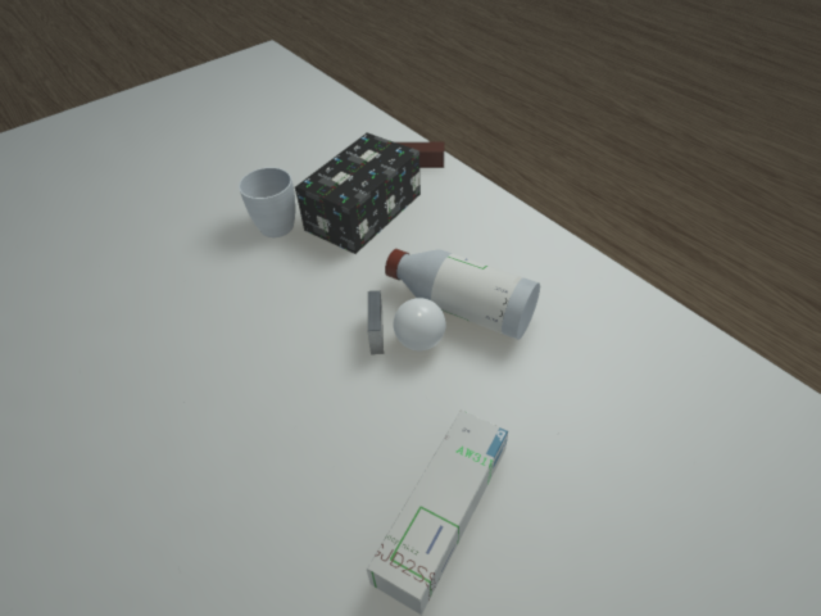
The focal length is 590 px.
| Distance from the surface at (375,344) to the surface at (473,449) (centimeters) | 14.5 centimetres |
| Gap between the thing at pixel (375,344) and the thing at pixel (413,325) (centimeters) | 1.1 centimetres |
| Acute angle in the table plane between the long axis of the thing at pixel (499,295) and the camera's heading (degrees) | 58 deg |
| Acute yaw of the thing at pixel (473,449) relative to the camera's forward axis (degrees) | 32 deg |
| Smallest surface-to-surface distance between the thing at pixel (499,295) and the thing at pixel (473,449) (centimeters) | 9.9 centimetres |
